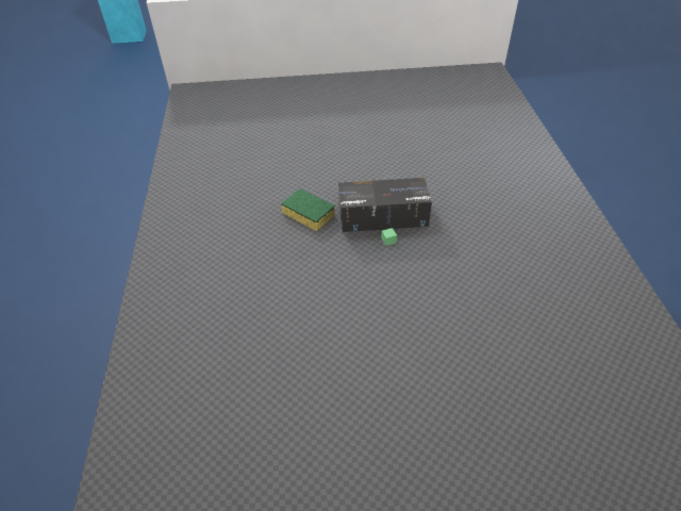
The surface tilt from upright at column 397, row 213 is 0°.
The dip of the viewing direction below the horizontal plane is 46°.
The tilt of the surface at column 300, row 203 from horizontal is 0°.
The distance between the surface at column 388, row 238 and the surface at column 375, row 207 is 7.2 cm.
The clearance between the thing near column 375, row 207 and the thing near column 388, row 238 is 2.1 cm.
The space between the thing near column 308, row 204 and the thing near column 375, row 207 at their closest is 1.2 cm.
